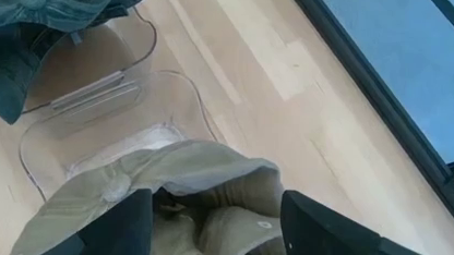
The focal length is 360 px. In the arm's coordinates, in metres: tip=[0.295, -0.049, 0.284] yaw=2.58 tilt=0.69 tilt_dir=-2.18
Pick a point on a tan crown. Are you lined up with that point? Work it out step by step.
Tan crown: at (198, 189)
Where the gripper would land if lowered vertically: (198, 244)
Gap right in the image: about 0.000 m
Gap up in the image: about 0.032 m
Image right, in the arm's axes = (cos(yaw), sin(yaw)) = (cos(2.58), sin(2.58)) = (-0.846, 0.533)
Image up, in the arm's axes = (-sin(yaw), cos(yaw)) = (-0.533, -0.846)
Move = gap right * image right + gap up * image up = 0.000 * (-0.846, 0.533) + 0.032 * (-0.533, -0.846) = (-0.017, -0.027) m
Target = tip + move = (0.295, -0.049) + (-0.017, -0.027) = (0.278, -0.076) m
Length of the move = sqrt((-0.017)^2 + (-0.027)^2) = 0.032 m
Lined up (within 0.02 m)? 0.032 >= 0.02, so no
